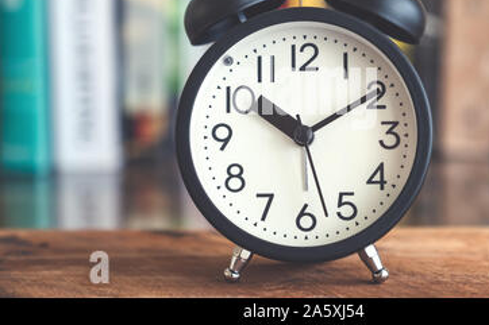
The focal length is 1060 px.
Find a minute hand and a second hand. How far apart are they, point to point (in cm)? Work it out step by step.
Minute hand: at (345, 111), depth ≈ 43.8 cm
Second hand: at (315, 177), depth ≈ 43.7 cm
Offset across the image ≈ 3.0 cm
Depth offset = 43.8 - 43.7 = 0.1 cm
Distance = √(offset across the image² + depth offset²) = √(3.0² + 0.1²) = 3.0 cm
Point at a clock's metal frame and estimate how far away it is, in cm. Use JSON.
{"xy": [381, 220], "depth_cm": 42.8}
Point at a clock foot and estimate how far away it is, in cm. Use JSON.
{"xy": [374, 263], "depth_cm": 42.9}
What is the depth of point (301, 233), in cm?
43.5
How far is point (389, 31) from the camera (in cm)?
43.5
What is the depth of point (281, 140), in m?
0.438
